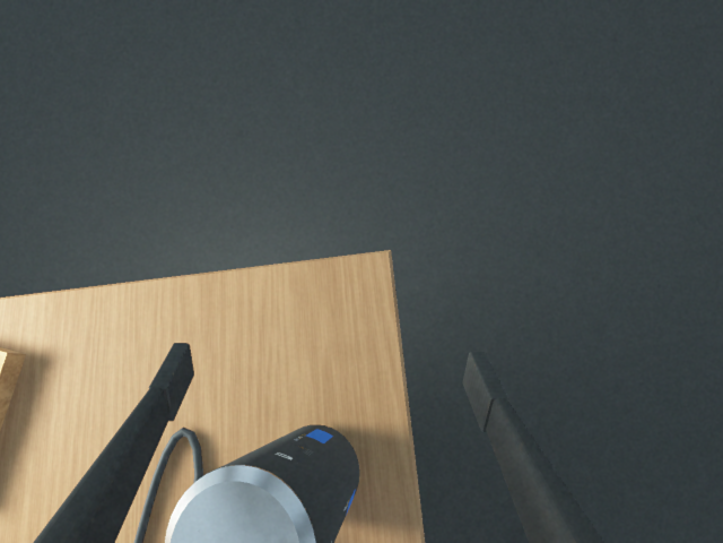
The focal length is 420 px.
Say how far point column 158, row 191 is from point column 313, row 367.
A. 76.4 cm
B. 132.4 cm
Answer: B
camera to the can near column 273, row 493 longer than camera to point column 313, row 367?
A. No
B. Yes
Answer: A
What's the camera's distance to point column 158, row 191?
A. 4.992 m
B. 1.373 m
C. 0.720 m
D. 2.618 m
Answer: B
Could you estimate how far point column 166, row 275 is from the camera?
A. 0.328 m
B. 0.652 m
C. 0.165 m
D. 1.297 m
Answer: D
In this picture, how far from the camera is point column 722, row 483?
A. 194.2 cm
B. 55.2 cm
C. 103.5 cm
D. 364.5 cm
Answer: C
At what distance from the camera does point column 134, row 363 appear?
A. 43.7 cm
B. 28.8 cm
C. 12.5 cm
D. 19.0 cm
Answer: B
